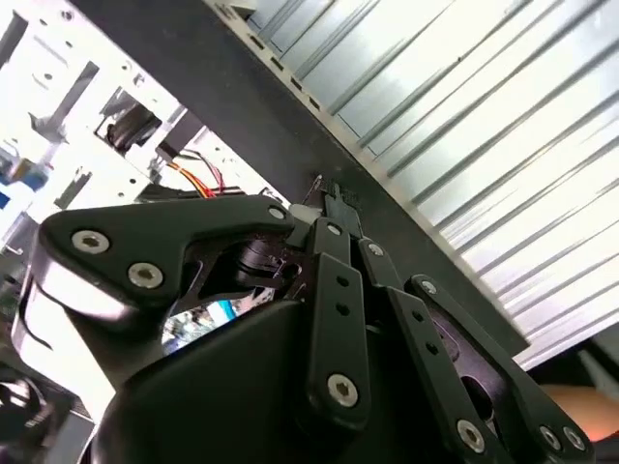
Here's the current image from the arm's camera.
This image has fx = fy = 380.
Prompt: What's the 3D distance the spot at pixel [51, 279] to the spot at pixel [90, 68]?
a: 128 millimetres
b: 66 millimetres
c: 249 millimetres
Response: a

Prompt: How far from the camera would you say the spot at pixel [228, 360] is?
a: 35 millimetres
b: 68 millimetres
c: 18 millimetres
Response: b

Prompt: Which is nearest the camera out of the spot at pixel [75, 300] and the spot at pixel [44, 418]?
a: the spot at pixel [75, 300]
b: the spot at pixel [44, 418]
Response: a

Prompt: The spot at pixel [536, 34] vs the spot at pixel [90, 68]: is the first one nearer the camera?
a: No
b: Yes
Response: a

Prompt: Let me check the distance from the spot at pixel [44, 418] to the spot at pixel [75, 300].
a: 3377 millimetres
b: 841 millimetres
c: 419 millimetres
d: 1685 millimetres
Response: c

